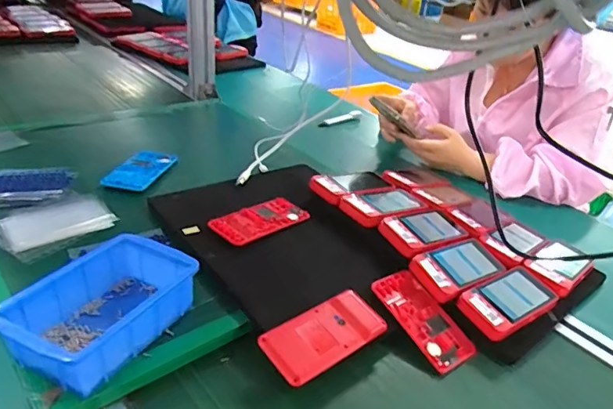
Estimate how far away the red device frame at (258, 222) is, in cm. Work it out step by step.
Endpoints: (218, 235), (298, 206)
Actual size ≈ 10.9 cm
Size in pixels = sqrt((298 - 218)^2 + (235 - 206)^2) = 85 px
Focal length ≈ 480 px
Depth = focal length * actual size / size in pixels = 480 * 10.9 / 85 = 61.6 cm
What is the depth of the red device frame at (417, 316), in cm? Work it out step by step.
Endpoints: (388, 275), (460, 365)
Actual size ≈ 12.5 cm
Size in pixels = sqrt((460 - 388)^2 + (365 - 275)^2) = 115 px
Depth = focal length * actual size / size in pixels = 480 * 12.5 / 115 = 52.2 cm
